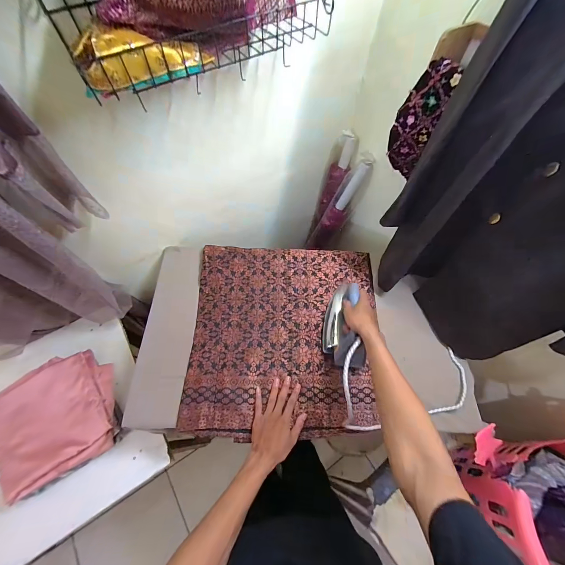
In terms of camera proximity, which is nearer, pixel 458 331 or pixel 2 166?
pixel 2 166

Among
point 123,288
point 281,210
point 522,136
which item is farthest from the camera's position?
point 281,210

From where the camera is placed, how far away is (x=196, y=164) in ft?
2.161

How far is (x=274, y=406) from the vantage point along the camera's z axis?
58.3cm

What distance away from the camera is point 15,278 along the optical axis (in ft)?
1.914

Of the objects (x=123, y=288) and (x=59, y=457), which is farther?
(x=123, y=288)

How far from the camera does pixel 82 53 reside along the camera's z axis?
0.346 meters

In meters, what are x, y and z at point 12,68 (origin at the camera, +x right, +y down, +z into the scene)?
(-0.366, -0.290, 0.366)

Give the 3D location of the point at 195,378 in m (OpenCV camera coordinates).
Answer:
(-0.198, 0.218, 0.611)

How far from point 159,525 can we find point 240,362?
3.456 feet

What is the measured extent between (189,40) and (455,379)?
2.730 feet

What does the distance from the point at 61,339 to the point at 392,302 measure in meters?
0.935

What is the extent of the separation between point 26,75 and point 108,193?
0.747ft

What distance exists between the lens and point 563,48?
329mm

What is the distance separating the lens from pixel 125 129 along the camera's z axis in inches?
20.69

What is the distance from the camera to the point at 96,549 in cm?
105.9

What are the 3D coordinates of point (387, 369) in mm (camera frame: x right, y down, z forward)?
(167, 138, 429)

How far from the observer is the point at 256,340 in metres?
0.661

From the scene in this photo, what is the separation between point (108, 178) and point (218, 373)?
477mm

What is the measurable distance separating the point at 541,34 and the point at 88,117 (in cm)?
67.6

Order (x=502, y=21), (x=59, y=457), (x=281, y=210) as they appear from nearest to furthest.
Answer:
(x=502, y=21) → (x=59, y=457) → (x=281, y=210)

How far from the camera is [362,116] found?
776 mm
